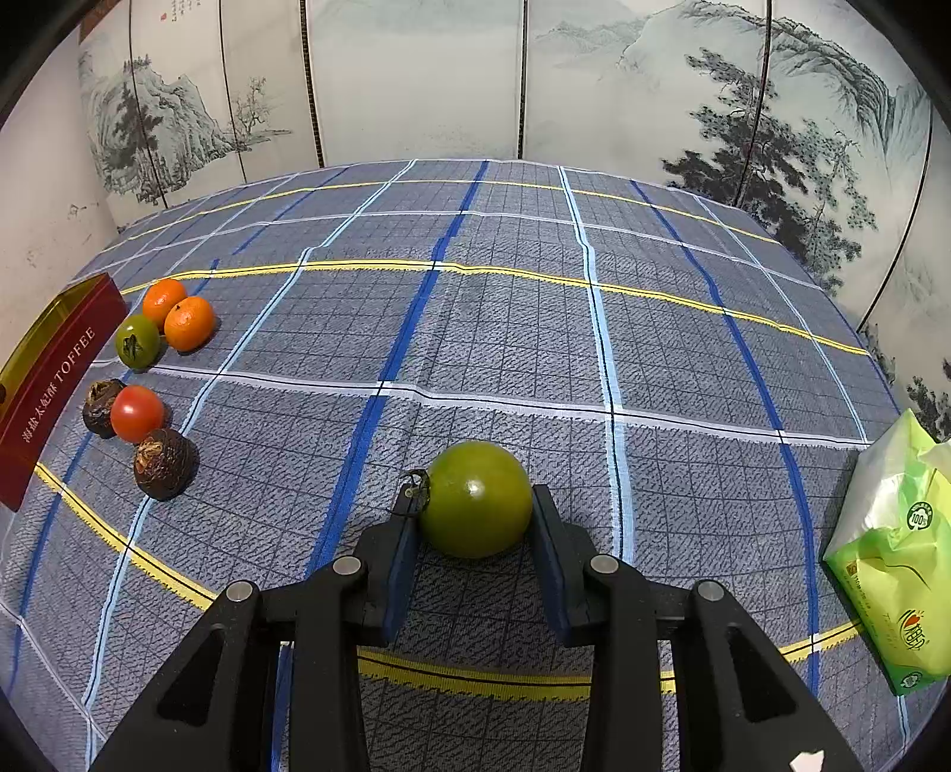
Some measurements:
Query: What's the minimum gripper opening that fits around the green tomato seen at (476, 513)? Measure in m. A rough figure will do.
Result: 0.03
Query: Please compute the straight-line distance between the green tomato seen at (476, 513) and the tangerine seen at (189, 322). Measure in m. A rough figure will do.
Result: 0.21
